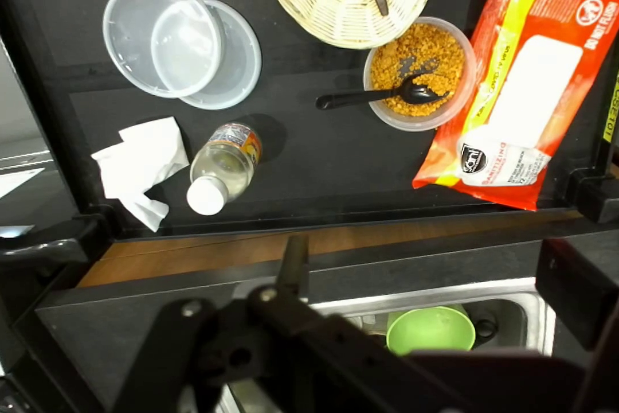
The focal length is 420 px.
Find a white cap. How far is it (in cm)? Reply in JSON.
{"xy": [206, 191], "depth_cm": 38.6}
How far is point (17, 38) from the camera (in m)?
0.458
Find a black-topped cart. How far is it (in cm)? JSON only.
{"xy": [341, 162], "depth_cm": 53.1}
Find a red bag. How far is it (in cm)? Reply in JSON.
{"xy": [543, 39], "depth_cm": 41.3}
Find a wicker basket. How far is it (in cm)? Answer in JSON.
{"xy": [347, 22], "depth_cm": 41.9}
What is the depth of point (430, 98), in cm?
47.2
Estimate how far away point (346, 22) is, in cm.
41.9
